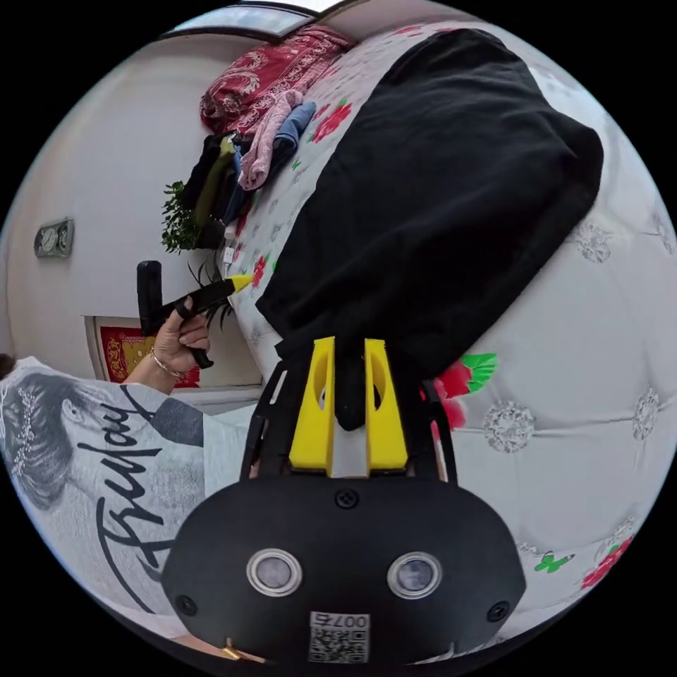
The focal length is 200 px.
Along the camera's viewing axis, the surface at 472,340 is 0.133 meters out.
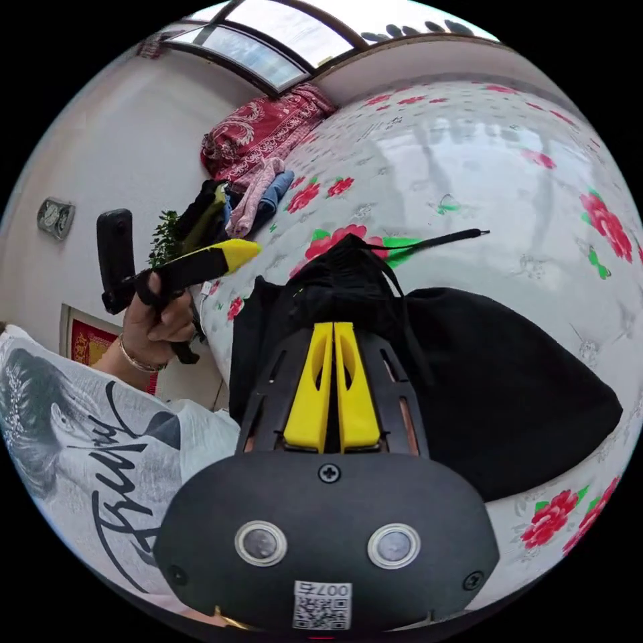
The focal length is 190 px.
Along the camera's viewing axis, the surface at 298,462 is 0.047 meters out.
